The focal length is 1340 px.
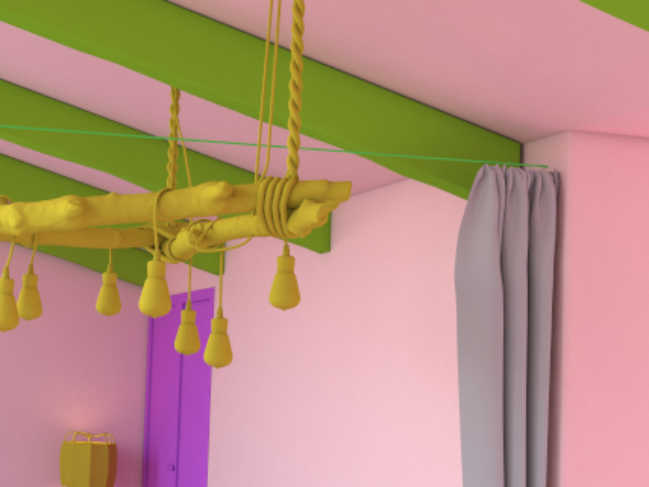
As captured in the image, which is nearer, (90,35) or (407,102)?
(90,35)

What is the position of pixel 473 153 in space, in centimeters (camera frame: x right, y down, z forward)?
(60, -36, 568)

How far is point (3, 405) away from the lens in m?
10.4

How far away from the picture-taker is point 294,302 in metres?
4.32

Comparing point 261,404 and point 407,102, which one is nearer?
point 407,102

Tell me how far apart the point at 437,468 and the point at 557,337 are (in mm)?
1113

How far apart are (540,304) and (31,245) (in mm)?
1999

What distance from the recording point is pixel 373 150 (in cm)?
550

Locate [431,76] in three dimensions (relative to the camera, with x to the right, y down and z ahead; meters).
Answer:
(0.40, -0.63, 5.29)

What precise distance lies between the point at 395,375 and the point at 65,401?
4.61m

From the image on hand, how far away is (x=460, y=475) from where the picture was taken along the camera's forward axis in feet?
19.8

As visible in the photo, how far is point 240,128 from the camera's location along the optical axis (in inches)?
262

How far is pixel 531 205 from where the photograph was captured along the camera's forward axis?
5.50m

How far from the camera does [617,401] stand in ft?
17.9

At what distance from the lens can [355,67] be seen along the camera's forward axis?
5408mm

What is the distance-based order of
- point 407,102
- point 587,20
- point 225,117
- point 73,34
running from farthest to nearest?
point 225,117 > point 407,102 > point 73,34 > point 587,20

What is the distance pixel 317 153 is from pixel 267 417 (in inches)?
85.9

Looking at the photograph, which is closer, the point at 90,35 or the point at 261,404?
the point at 90,35

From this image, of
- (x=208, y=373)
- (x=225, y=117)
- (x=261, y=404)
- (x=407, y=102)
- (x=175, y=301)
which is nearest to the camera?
(x=407, y=102)

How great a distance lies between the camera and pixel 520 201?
5418 mm

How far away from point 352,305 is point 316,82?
2071mm

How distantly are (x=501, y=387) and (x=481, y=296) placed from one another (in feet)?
1.19

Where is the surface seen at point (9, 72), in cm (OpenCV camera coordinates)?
(-160, -88, 677)
